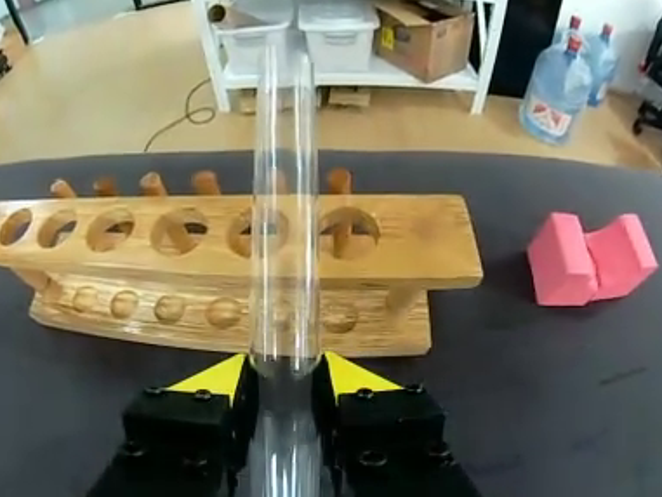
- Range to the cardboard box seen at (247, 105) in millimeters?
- 1573 mm
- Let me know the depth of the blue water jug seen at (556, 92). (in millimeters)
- 1139 mm
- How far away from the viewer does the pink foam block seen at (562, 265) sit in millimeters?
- 162 mm
